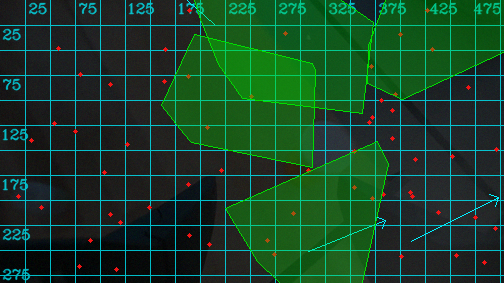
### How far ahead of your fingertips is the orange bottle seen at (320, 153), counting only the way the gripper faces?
Approx. 0.092 meters

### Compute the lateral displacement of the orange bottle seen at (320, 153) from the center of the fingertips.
0.039 meters right

